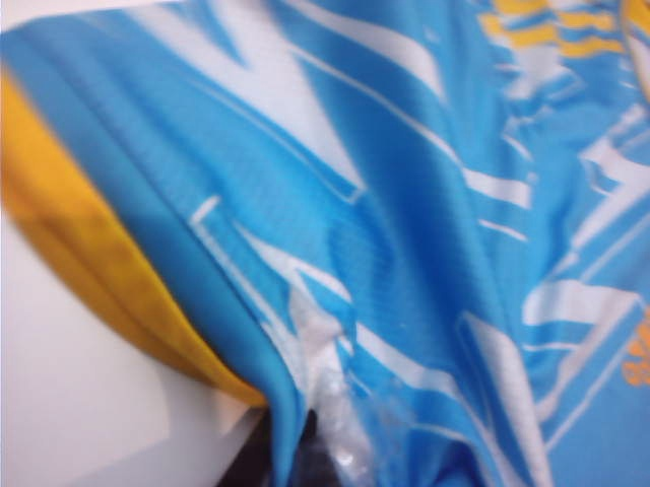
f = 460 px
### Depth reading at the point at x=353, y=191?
15 cm

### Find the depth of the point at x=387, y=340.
13 cm

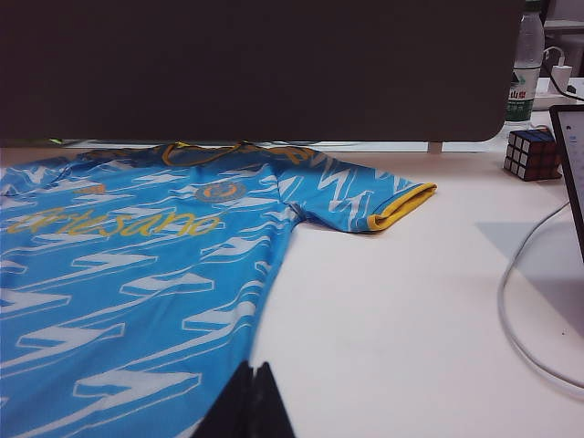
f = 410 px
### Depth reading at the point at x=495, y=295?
39 cm

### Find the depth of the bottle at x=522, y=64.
74 cm

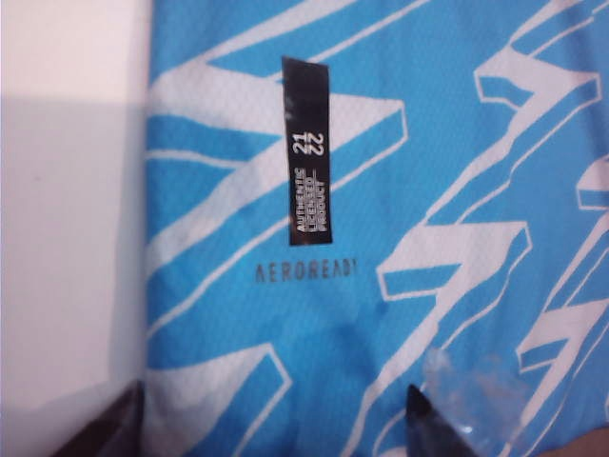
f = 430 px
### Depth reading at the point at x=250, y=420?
12 cm

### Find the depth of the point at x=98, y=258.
10 cm

